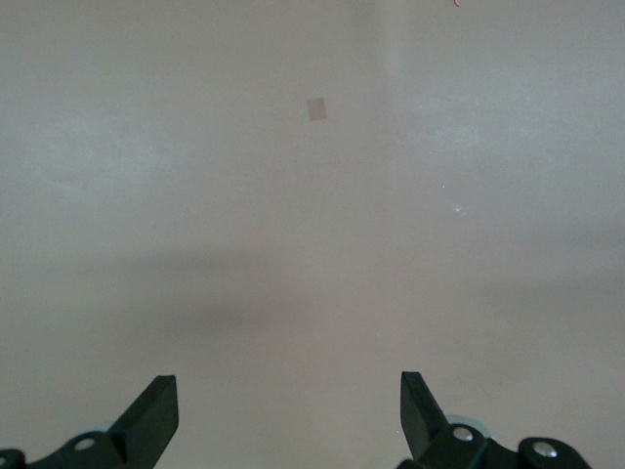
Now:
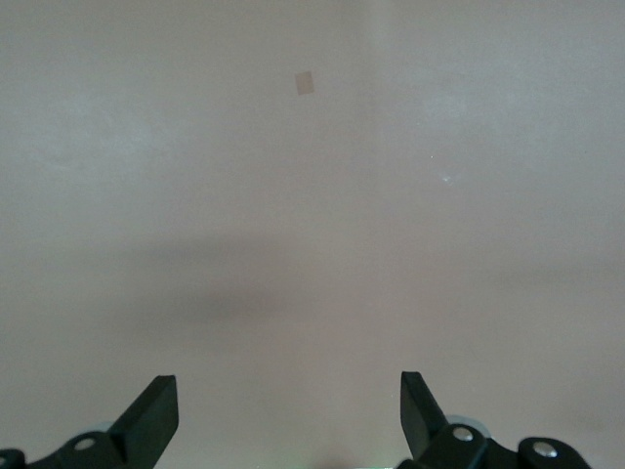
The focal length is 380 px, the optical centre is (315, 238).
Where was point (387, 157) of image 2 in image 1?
[398, 186]
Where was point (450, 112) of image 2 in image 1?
[463, 143]
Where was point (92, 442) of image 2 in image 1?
on the gripper
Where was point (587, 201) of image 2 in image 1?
[600, 235]
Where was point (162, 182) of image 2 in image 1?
[167, 204]
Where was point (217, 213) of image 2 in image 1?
[222, 237]
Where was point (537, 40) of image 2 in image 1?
[550, 74]
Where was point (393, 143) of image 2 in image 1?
[404, 171]
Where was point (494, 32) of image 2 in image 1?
[508, 65]
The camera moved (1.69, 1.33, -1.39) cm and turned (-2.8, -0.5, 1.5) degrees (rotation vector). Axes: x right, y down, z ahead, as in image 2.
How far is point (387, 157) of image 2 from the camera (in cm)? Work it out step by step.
Match in image 1: (398, 186)
Lens distortion: small
Without the rotation = (398, 186) rotated by (2.8, 0.5, -1.5) degrees = (401, 165)
Disparity in x = 401 - 387 = 14 px
Pixels from centre = 401 - 315 = 86 px
Depth = (focal length * move right - pixels from centre * move ahead) / disparity = (380 * 1.69 - 86 * (-1.39)) / 14 = (642.2 - (-119.54)) / 14 = 761.74 / 14 = 54.4 cm
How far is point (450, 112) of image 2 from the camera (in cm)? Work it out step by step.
Match in image 1: (463, 143)
Lens distortion: small
Without the rotation = (463, 143) rotated by (2.8, 0.5, -1.5) degrees = (466, 119)
Disparity in x = 466 - 450 = 16 px
Pixels from centre = 466 - 315 = 151 px
Depth = (focal length * move right - pixels from centre * move ahead) / disparity = (380 * 1.69 - 151 * (-1.39)) / 16 = (642.2 - (-209.89)) / 16 = 852.09 / 16 = 53.3 cm
